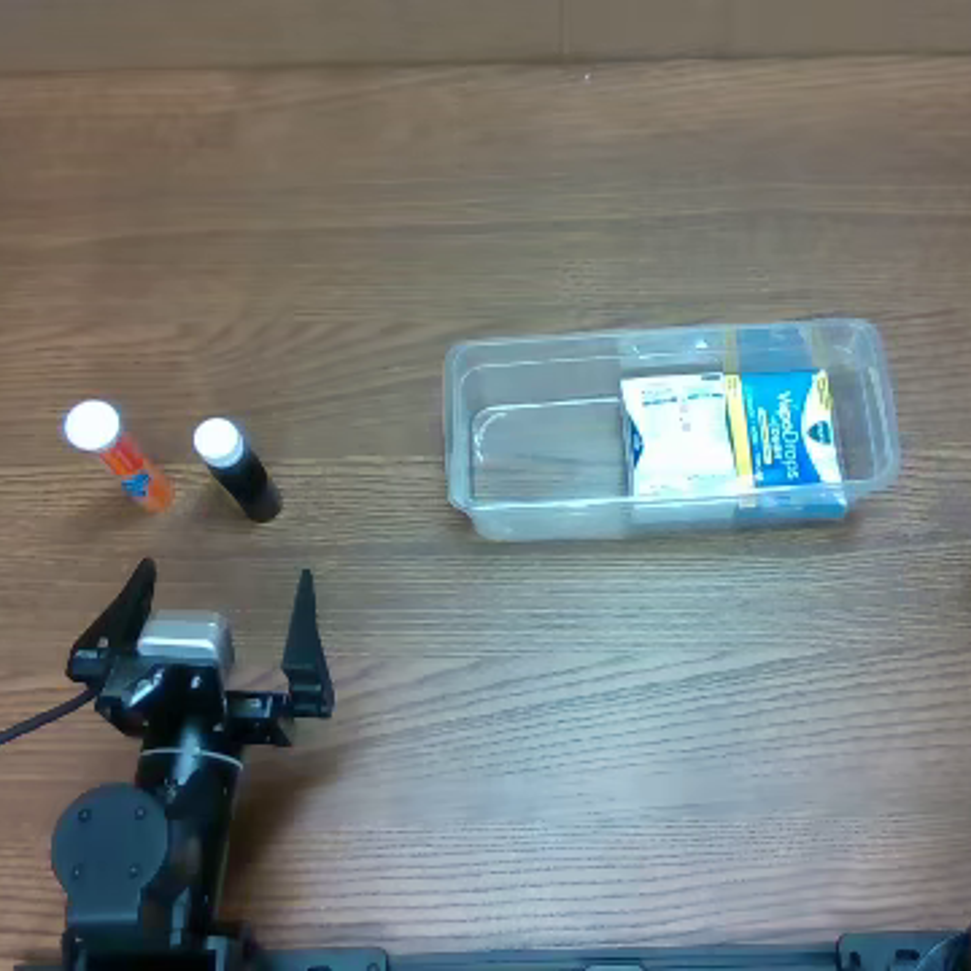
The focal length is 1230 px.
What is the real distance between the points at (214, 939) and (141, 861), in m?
0.087
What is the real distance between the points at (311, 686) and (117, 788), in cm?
13.8
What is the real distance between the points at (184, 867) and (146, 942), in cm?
3.9
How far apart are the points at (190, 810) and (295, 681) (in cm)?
9.0
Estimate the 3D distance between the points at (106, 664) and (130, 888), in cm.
15.4
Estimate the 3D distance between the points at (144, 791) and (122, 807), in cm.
1.2
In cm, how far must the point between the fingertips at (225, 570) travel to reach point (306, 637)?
8.2
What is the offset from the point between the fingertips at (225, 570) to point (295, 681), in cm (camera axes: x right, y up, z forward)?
5.3, -6.0, -4.9
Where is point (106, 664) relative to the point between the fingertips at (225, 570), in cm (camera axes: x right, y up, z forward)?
-5.0, -4.9, -6.3
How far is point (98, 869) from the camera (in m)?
0.582
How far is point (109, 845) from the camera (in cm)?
58.7
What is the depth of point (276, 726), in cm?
69.8
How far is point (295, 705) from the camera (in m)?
0.730
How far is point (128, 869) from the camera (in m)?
0.582
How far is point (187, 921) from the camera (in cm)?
65.6
